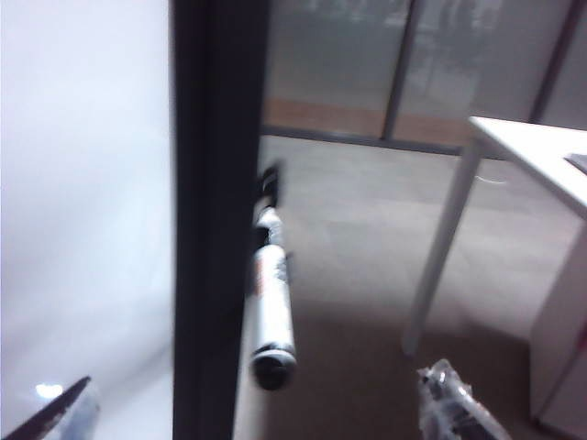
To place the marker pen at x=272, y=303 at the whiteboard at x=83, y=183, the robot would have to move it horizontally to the left in the image.
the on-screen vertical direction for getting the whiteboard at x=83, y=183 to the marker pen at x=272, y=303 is down
